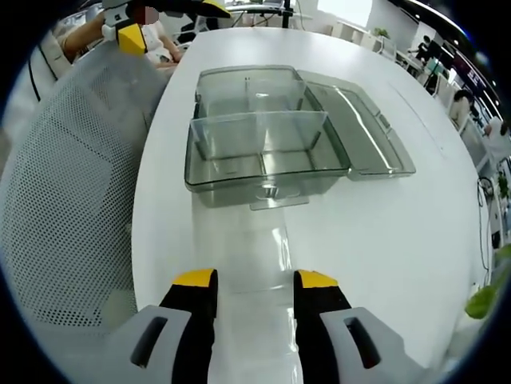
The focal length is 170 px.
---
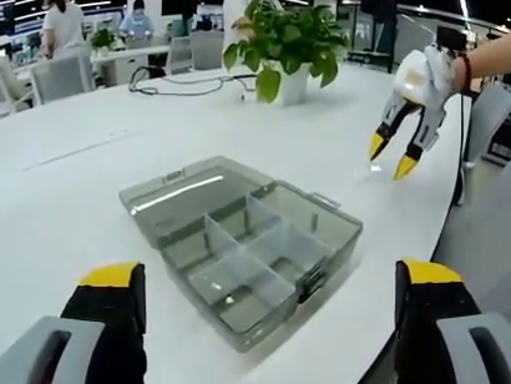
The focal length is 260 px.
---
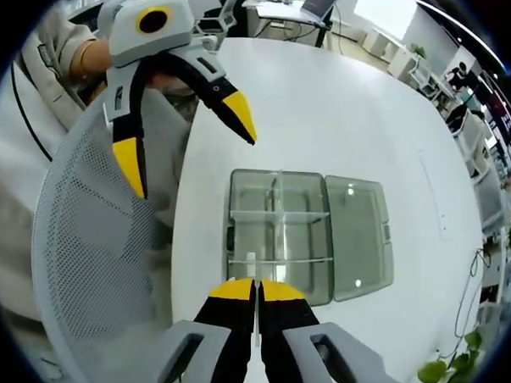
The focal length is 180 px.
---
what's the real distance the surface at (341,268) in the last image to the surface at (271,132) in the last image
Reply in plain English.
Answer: From the surface at (341,268) in the last image to the surface at (271,132) in the last image it is 238 millimetres.
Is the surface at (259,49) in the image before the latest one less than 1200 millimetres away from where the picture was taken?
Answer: Yes.
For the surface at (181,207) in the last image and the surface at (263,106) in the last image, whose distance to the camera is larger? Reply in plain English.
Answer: For the surface at (181,207) in the last image versus the surface at (263,106) in the last image, the deeper object is the surface at (263,106) in the last image.
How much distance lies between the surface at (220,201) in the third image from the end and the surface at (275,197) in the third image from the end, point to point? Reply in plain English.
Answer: The actual distance between the surface at (220,201) in the third image from the end and the surface at (275,197) in the third image from the end is close to 47 millimetres.
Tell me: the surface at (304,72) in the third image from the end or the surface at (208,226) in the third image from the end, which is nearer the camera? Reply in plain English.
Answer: Of the surface at (208,226) in the third image from the end and the surface at (304,72) in the third image from the end, the one nearer the lens is the surface at (208,226) in the third image from the end.
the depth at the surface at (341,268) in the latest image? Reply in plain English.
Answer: The z-distance from the camera to the surface at (341,268) in the latest image is 189 millimetres.
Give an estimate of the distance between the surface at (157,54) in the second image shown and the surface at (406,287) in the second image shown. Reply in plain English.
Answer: Straight-line distance, the surface at (157,54) in the second image shown to the surface at (406,287) in the second image shown: 3174 millimetres.
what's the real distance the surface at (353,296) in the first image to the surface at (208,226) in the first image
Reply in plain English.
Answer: The Euclidean distance from the surface at (353,296) in the first image to the surface at (208,226) in the first image measures 142 millimetres.
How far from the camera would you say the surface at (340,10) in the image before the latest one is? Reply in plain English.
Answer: Along the camera's viewing axis, the surface at (340,10) in the image before the latest one is 4509 millimetres out.
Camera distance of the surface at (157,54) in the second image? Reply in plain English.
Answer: The surface at (157,54) in the second image appears at a camera distance of 2564 millimetres.
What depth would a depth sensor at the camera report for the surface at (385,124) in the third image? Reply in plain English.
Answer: From where the picture was taken, the surface at (385,124) in the third image is about 353 millimetres away.
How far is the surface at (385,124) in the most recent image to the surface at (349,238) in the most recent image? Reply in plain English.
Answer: Measured in 3D, the distance from the surface at (385,124) in the most recent image to the surface at (349,238) in the most recent image is 353 millimetres.
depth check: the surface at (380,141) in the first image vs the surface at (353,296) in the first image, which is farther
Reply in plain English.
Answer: Between the surface at (380,141) in the first image and the surface at (353,296) in the first image, the more distant from the lens is the surface at (380,141) in the first image.
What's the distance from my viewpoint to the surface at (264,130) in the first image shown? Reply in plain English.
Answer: The image puts the surface at (264,130) in the first image shown at a depth of 133 millimetres.
